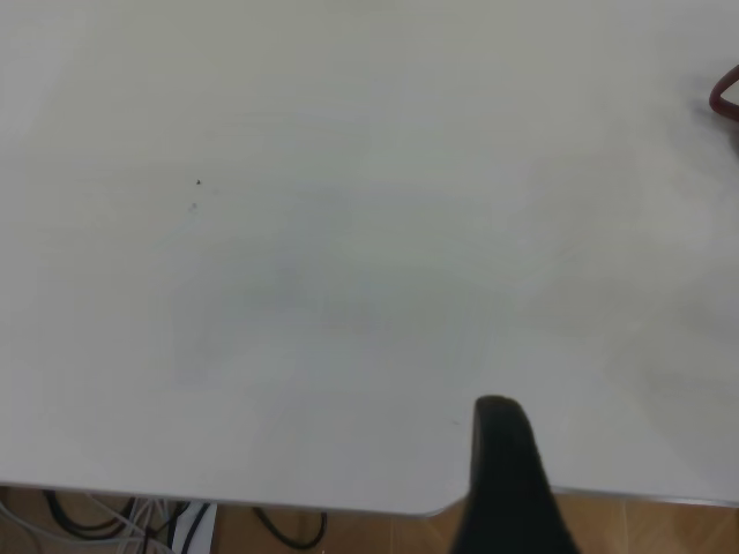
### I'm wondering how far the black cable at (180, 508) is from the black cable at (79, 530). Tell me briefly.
Around 19.7 cm, point to point.

